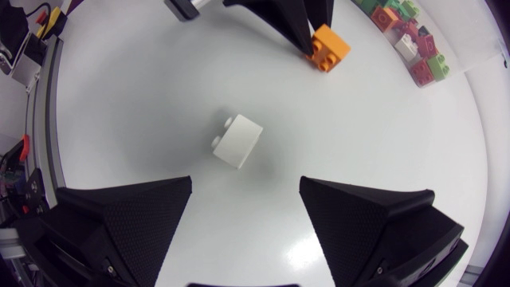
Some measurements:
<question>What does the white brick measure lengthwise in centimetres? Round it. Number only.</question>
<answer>3</answer>
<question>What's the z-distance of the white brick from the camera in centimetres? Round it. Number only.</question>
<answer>11</answer>
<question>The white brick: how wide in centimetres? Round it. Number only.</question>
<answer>2</answer>
